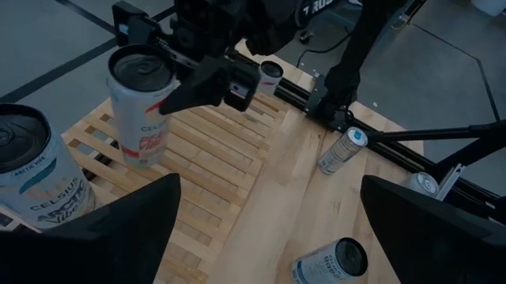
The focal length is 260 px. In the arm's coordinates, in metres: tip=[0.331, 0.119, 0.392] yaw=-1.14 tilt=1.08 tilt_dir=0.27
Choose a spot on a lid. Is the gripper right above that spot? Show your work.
Lid: pixel (25, 133)
Going straight down, the gripper lands: below the picture
Offset right in the picture ≈ -0.147 m
Offset up in the picture ≈ 0.056 m
Picture right, in the arm's axes = (cos(yaw), sin(yaw)) = (cos(-1.14), sin(-1.14)) = (0.418, -0.909)
Picture up, in the arm's axes = (-sin(yaw), cos(yaw)) = (0.909, 0.418)
Move = offset right * picture right + offset up * picture up = -0.147 * (0.418, -0.909) + 0.056 * (0.909, 0.418) = (-0.011, 0.157) m
New position = tip + move = (0.331, 0.119) + (-0.011, 0.157) = (0.320, 0.276) m
Length of the move = sqrt((-0.011)^2 + 0.157^2) = 0.157 m
Lined up (within 0.02 m)? 0.157 >= 0.02, so no
